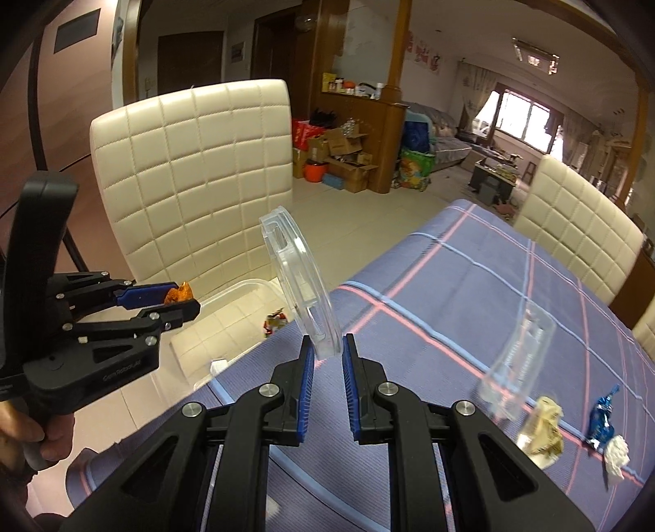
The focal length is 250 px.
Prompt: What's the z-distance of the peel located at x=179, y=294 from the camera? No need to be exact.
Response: 180 millimetres

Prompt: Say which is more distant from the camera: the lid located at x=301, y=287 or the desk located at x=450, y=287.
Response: the desk

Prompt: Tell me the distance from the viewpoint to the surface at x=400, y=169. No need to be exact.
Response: 2366 millimetres

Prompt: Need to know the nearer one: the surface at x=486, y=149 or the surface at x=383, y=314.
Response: the surface at x=383, y=314

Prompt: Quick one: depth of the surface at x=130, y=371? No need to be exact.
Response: 96 millimetres

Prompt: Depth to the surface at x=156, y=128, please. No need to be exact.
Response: 286 millimetres

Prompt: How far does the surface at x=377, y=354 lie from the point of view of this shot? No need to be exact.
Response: 209 millimetres

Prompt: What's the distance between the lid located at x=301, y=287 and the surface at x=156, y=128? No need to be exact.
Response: 404 millimetres

